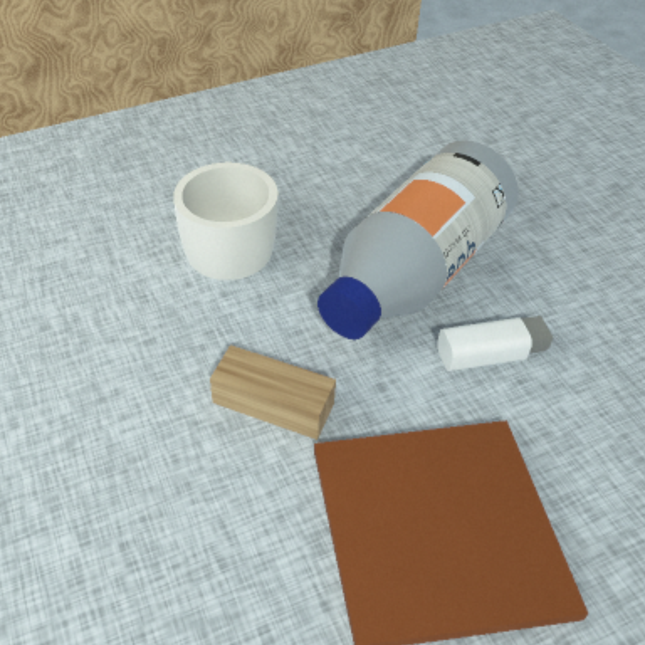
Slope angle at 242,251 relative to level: 87°
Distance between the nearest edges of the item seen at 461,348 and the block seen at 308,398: 6.2 cm
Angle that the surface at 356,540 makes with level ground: 0°
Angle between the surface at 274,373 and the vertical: 90°
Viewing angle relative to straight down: 42°
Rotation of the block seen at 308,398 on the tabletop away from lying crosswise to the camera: 21°
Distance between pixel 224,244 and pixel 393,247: 9.4 cm
